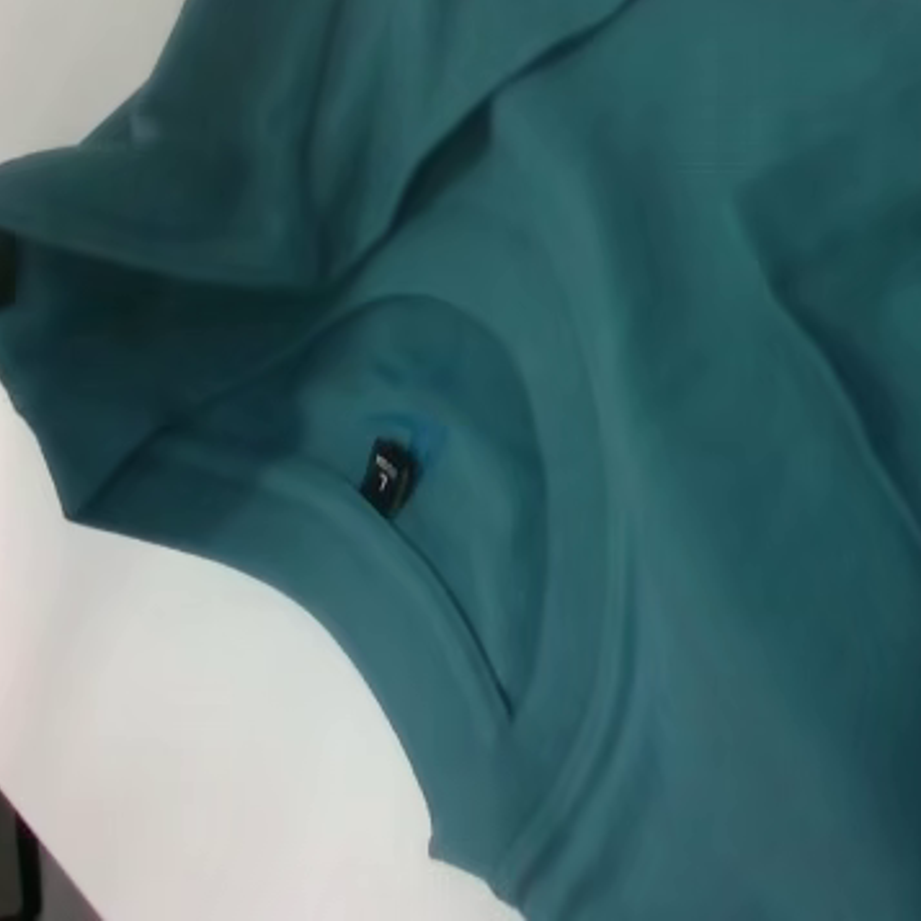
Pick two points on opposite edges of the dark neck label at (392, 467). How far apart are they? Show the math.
Physical size ≈ 1.7 cm
Edge pixels: (379, 511), (401, 442)
Size in the image = √((401 - 379)² + (511 - 442)²) = 72 px
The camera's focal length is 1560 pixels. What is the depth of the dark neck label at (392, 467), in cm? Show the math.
Distance from the camera = focal length · physical size / size in the image = 1560 · 1.7 / 72 = 36.8 cm
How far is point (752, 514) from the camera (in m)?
0.282
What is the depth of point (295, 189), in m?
0.404
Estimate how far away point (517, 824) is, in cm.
30.7
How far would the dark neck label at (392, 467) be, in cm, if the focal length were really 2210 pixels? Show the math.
Distance from the camera = focal length · physical size / size in the image = 2210 · 1.7 / 72 = 52.2 cm
